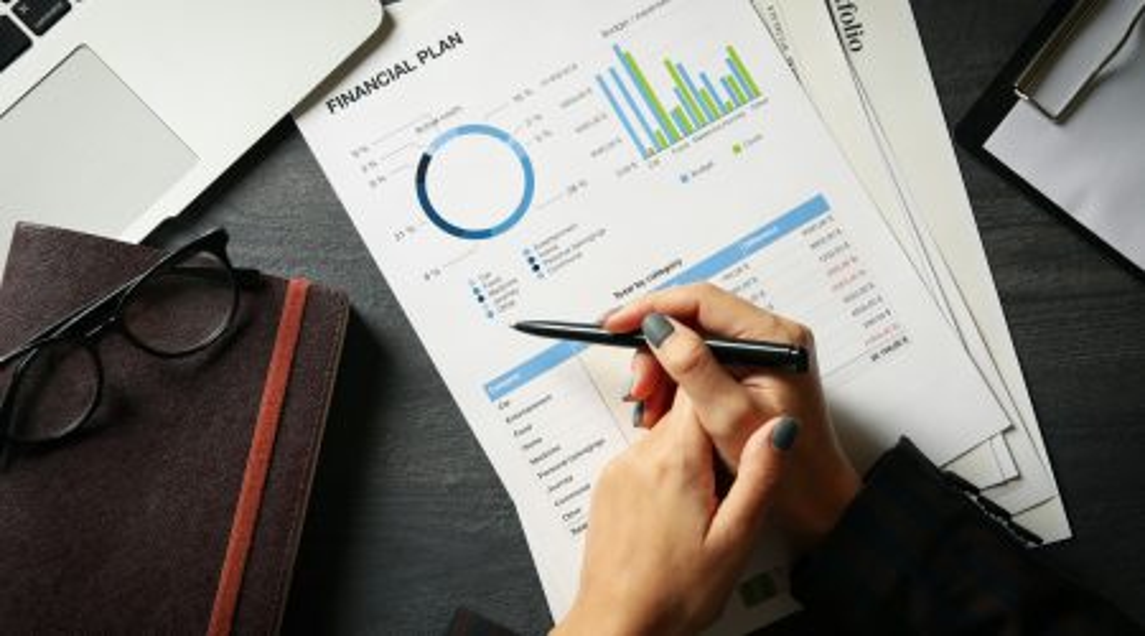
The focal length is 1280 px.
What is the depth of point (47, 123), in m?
0.648
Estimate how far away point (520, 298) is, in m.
0.662
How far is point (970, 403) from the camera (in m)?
0.652
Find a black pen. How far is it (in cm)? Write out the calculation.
Location: (718, 344)
Endpoints: (515, 326), (807, 359)
Apparent size = √((807 − 515)² + (359 − 326)²) = 294 px
Real size ≈ 13.7 cm
Distance from the camera = focal length × real size ÷ apparent size = 1280 × 13.7 ÷ 294 = 59.6 cm
